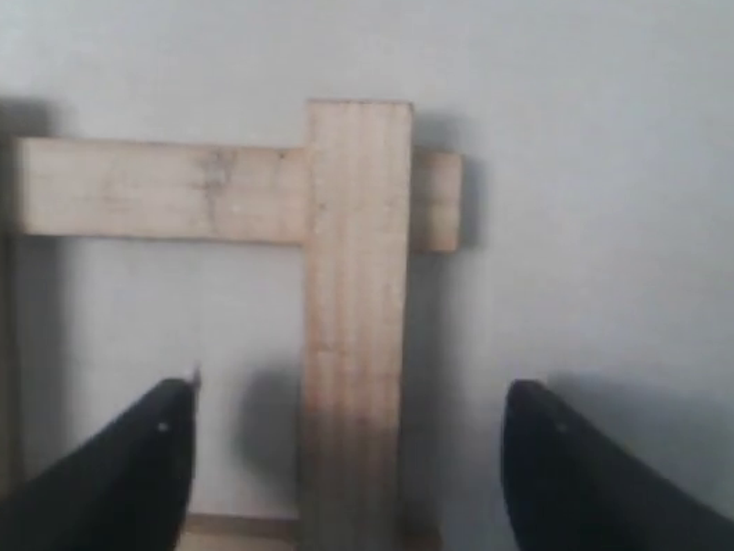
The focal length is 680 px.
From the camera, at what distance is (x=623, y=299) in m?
0.14

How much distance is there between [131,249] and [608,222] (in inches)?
3.73

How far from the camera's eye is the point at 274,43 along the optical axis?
13.2 cm

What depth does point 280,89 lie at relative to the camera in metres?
0.13

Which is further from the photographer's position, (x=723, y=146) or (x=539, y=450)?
(x=723, y=146)

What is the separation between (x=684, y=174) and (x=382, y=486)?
0.08 metres

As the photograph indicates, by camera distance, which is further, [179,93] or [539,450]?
[179,93]

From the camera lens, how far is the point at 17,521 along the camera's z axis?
74 millimetres

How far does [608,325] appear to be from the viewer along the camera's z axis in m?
0.14

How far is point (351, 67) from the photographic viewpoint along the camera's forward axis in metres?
0.13

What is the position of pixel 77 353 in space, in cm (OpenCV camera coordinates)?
(-5.8, 1.6, 13.8)

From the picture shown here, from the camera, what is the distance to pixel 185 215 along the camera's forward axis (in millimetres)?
121

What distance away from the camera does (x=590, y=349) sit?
0.14 m

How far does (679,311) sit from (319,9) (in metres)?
0.09

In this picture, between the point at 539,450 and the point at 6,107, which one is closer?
the point at 539,450

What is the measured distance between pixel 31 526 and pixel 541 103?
108 millimetres

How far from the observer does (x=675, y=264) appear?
135 mm

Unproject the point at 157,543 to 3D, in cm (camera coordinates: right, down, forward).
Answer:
(-3.0, 3.8, 9.9)

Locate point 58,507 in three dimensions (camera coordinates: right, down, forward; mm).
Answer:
(-34, 26, 77)

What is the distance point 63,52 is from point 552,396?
11.2cm
